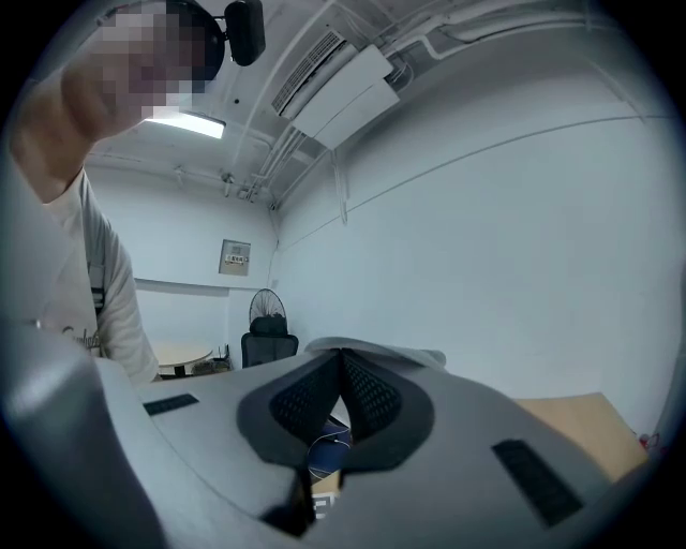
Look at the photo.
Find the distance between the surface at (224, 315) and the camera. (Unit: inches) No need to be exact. Roughly 90 in from the viewpoint.
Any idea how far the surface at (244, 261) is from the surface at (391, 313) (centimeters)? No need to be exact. About 260 cm, straight-line.
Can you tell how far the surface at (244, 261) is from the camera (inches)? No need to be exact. Roughly 102 in from the viewpoint.
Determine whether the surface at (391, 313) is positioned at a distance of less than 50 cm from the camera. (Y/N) N
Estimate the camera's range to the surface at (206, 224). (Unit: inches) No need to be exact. 86 in.
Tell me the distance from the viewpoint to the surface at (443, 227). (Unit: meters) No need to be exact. Close to 0.88 m.
